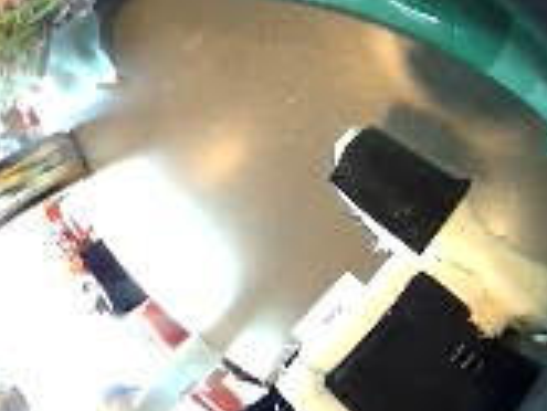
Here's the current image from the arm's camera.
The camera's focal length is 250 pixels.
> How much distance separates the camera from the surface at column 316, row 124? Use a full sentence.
From the lens, the surface at column 316, row 124 is about 10.7 centimeters away.
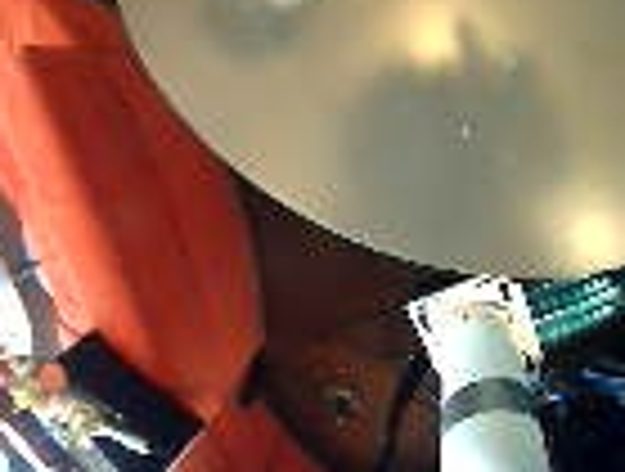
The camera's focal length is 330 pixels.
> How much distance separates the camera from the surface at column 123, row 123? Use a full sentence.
From the lens, the surface at column 123, row 123 is about 74.1 centimeters away.
